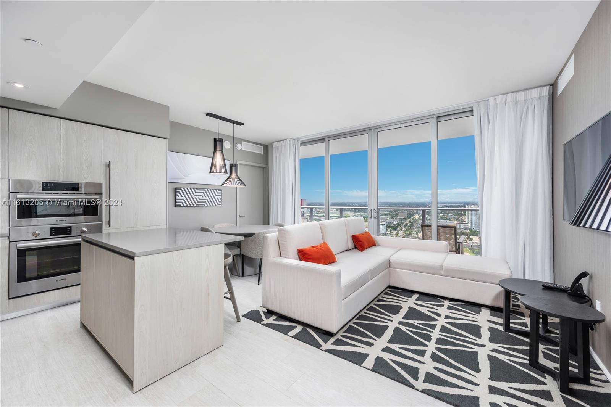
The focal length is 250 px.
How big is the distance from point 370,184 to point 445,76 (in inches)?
89.6

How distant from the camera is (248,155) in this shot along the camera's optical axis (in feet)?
19.7

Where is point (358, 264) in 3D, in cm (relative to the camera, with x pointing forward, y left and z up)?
(301, -65, -74)

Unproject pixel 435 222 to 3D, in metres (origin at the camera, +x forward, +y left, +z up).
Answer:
(4.20, -2.23, -0.32)

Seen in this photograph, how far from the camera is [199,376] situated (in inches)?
67.5

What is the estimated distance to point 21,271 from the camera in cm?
262

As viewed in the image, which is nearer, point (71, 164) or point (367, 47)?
point (367, 47)

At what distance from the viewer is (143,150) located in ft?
11.5

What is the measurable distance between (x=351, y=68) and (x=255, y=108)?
5.93 ft

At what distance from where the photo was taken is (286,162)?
5957 mm

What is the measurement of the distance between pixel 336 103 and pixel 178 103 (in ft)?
7.87

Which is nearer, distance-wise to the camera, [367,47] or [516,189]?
[367,47]

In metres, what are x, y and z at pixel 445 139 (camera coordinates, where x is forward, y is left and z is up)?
(4.66, -2.66, 1.21)

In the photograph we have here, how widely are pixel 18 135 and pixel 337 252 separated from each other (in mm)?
3889

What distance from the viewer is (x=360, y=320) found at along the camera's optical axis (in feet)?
8.27

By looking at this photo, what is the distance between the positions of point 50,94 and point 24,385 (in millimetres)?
2533

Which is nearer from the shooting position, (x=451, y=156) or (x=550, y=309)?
(x=550, y=309)

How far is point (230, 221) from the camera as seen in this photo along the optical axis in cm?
561

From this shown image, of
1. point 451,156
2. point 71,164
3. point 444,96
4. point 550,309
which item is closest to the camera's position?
point 550,309

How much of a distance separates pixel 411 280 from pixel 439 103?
8.82 feet

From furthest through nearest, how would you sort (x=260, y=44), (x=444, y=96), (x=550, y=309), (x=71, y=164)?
(x=444, y=96) > (x=71, y=164) > (x=260, y=44) > (x=550, y=309)

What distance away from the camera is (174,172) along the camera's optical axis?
4.55m

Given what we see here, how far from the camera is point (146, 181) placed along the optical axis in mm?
3523
